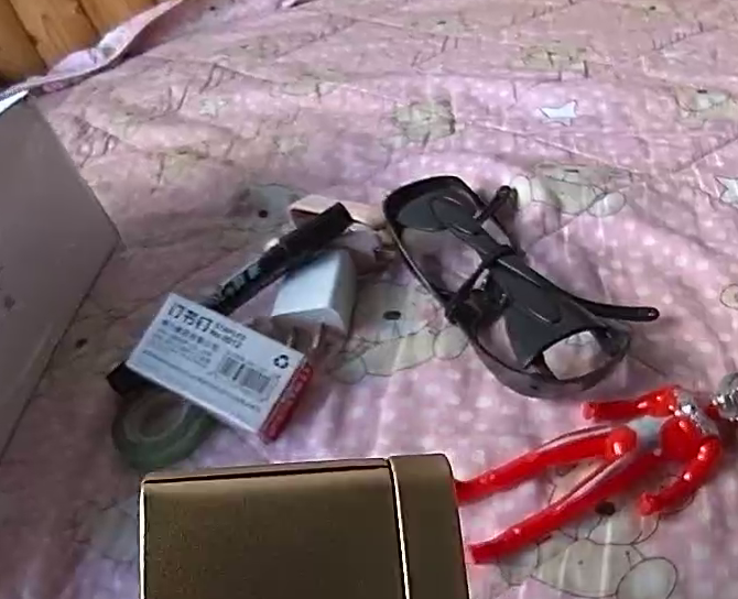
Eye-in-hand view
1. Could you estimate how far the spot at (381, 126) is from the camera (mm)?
434 millimetres
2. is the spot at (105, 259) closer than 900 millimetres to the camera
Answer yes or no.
Yes
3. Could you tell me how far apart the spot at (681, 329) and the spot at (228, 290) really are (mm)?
194 millimetres
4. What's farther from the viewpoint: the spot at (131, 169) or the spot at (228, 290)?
The spot at (131, 169)
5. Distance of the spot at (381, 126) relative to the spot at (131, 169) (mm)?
200 millimetres
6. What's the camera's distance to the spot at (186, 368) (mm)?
272 millimetres
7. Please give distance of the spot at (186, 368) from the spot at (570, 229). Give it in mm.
184 millimetres
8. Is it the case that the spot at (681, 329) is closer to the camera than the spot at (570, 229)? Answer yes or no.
Yes
